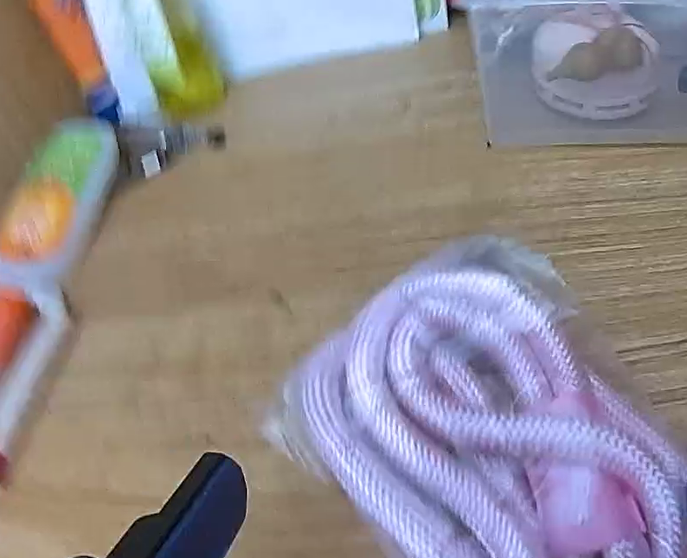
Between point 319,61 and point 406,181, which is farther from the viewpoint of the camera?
point 319,61

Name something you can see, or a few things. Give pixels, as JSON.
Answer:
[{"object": "bagged pink rope", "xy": [497, 465]}]

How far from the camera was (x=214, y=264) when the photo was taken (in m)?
0.224

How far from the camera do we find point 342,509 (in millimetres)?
142

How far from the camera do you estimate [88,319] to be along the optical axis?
0.747 ft

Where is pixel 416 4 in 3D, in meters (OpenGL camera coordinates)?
(0.037, 0.171, -0.299)

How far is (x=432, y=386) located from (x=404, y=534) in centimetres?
3.8

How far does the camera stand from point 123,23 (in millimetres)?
273

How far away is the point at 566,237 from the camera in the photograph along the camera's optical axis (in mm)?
182

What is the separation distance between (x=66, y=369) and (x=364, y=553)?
156mm

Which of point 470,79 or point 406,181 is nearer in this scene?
point 406,181

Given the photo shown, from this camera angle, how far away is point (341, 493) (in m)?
0.145

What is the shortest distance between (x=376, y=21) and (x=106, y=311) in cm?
22.5

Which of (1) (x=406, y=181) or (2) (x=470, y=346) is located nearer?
(2) (x=470, y=346)

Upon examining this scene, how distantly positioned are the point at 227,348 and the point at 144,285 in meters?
0.064

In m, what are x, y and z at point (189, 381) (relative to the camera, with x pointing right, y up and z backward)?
(-0.058, -0.036, -0.188)

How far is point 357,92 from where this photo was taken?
0.286m

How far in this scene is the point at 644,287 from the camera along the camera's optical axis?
159 mm
